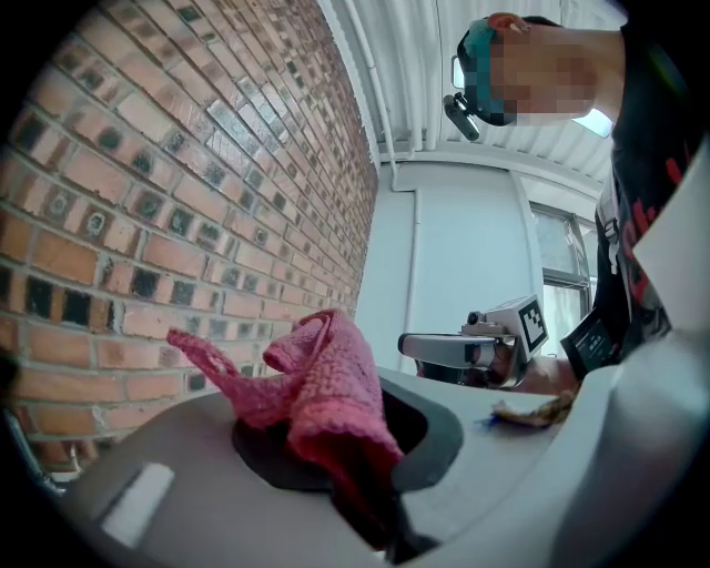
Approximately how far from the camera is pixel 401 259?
1.26 m

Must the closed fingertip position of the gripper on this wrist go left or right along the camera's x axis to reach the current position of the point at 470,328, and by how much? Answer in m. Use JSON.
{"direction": "right", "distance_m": 0.150}

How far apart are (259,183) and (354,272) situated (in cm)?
83.4

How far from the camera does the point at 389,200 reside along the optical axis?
1.43m

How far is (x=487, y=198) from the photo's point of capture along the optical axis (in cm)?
116.8

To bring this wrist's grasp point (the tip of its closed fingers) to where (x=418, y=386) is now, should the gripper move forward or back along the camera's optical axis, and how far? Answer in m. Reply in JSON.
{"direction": "back", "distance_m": 0.036}

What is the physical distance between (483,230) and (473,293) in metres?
0.53

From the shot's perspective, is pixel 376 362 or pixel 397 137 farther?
pixel 397 137

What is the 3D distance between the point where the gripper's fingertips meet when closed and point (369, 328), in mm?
1124

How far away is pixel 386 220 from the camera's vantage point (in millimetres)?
1382

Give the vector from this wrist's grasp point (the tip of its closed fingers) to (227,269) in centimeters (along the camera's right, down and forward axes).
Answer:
(-30.1, -8.2, 21.1)

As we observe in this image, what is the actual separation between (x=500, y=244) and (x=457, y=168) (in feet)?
2.89

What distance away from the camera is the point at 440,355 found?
0.14 m

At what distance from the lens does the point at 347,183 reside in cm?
85.4

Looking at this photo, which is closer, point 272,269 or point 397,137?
point 272,269

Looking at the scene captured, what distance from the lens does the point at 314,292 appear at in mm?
685

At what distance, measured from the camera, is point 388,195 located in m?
1.44

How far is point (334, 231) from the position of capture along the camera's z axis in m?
0.79

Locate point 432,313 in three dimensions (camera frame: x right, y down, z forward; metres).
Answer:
(0.508, 0.218, 1.095)

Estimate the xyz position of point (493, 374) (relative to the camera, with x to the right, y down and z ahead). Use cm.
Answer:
(15.3, 10.5, 14.6)

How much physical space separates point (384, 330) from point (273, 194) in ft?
3.43

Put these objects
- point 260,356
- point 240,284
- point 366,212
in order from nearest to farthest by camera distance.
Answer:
1. point 240,284
2. point 260,356
3. point 366,212

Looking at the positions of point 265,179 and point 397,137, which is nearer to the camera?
point 265,179

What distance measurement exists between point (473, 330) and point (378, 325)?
1.01 meters

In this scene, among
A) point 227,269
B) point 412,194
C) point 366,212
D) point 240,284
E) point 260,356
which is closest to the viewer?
point 227,269

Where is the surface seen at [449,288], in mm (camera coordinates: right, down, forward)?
(646, 50, 1102)

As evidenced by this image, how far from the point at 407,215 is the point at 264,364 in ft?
4.60
